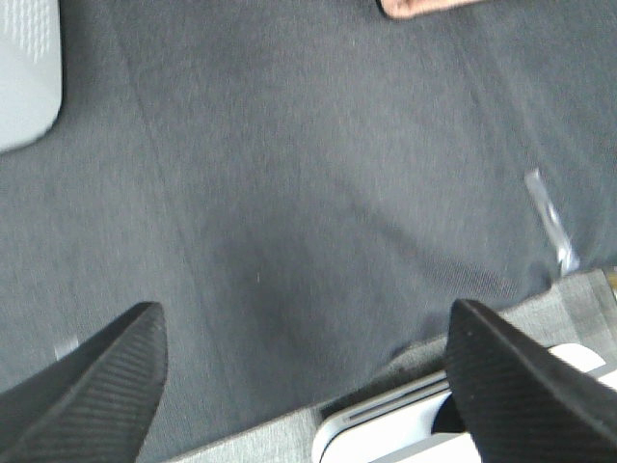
Point (410,221) closer than point (144,415)? Return a boolean. Answer: false
If you stretched a string from point (410,221) straight to point (144,415), how long would it be? Answer: 31.9 centimeters
Which one is closer up, point (93,402) or point (601,295)? Answer: point (93,402)
What's the 3D distance point (558,60) to point (448,223)? Answer: 18.9 centimeters
Distance from camera to point (448,223): does it exceed 70 centimeters? Return a boolean. Answer: false
Compute the norm of the vector from point (450,305) to point (93,402). Answer: 34.2 centimeters
Distance of point (558,60) from the lens? Answer: 43.9 centimeters
What's the z-distance of point (450,305) from the camera? Answer: 38.5 centimeters
